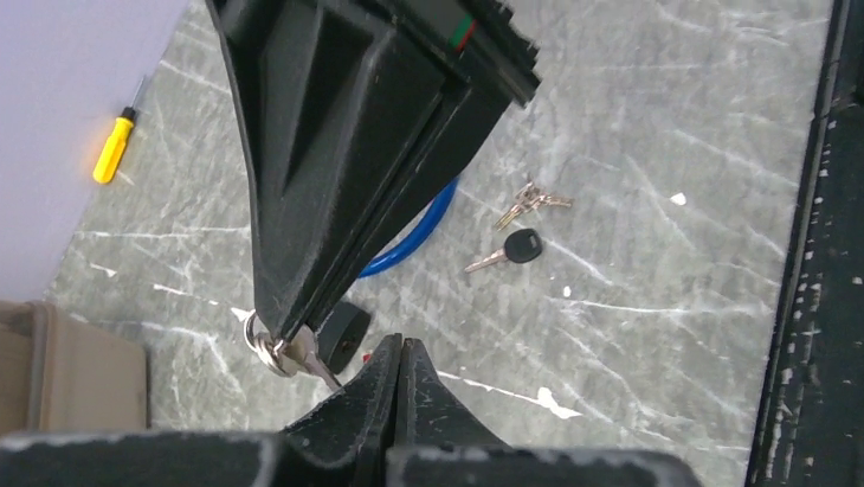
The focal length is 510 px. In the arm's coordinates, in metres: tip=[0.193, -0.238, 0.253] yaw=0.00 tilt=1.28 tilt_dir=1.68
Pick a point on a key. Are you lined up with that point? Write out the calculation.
Key: pixel (520, 251)
Going straight down, the gripper lands at: (532, 432)
Error right in the image ~ 0.001 m
Error up in the image ~ 0.135 m
Image right, in the arm's axes = (cos(yaw), sin(yaw)) = (cos(0.00), sin(0.00)) = (1.000, 0.000)
Image up, in the arm's axes = (-sin(yaw), cos(yaw)) = (0.000, 1.000)
Move = error right * image right + error up * image up = 0.001 * (1.000, 0.000) + 0.135 * (0.000, 1.000) = (0.001, 0.135) m
New position = tip + move = (0.193, -0.238) + (0.001, 0.135) = (0.194, -0.103) m
Distance to move = sqrt(0.001**2 + 0.135**2) = 0.135 m
Lined up (within 0.02 m)? 0.135 >= 0.02, so no
